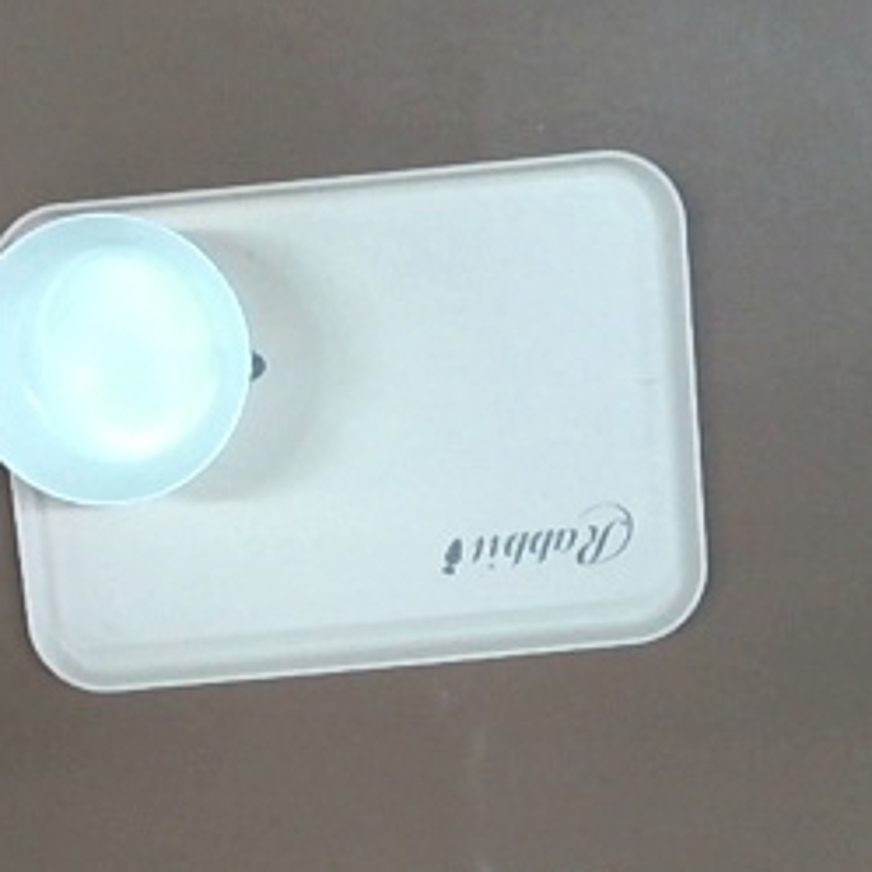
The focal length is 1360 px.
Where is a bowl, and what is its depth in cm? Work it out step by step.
Location: (103, 334)
Edge pixels: (105, 215), (105, 502)
Span in pixels = 502 − 215 = 287 px
Actual span ≈ 12.0 cm
Distance from the camera = focal length × actual span ÷ span in pixels = 1360 × 12.0 ÷ 287 = 56.9 cm
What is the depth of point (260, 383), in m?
0.605
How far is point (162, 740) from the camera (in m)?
0.623
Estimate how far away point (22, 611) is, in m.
0.618
